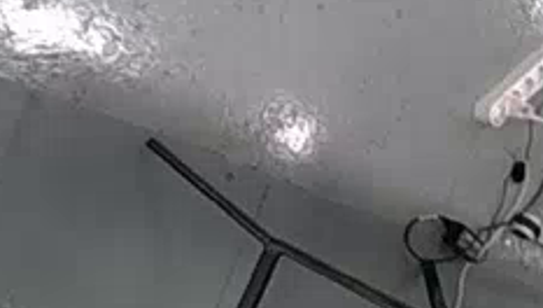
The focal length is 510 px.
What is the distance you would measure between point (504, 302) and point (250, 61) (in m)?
0.895

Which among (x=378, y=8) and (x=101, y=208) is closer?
(x=101, y=208)

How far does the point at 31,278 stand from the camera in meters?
0.668

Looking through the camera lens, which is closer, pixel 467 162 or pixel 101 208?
pixel 101 208

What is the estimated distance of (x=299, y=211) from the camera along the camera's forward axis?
88.1 cm

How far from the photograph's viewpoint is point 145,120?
705mm

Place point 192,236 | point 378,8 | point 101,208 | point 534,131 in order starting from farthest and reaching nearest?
1. point 534,131
2. point 378,8
3. point 192,236
4. point 101,208

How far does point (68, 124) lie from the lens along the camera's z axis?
650mm

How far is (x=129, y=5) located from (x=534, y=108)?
895mm

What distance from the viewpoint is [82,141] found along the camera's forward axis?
66.5 centimetres

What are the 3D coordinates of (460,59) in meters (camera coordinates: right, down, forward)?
(0.354, -0.180, 0.996)

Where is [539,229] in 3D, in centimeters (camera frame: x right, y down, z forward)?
(57.8, 16.4, 116.9)

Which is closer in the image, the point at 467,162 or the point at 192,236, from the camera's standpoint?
the point at 192,236

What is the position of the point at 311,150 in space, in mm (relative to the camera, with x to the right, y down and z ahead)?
(64, -6, 864)

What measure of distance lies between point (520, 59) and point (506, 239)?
401 mm

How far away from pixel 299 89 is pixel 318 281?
1.172 ft

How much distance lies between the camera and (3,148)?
0.615m

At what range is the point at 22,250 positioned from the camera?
654mm

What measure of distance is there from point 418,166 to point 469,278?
33.3cm

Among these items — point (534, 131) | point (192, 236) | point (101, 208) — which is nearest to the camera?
point (101, 208)

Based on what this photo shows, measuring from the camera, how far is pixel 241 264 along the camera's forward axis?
0.844 metres

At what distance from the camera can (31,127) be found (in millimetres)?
627

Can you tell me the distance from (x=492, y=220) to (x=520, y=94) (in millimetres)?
288
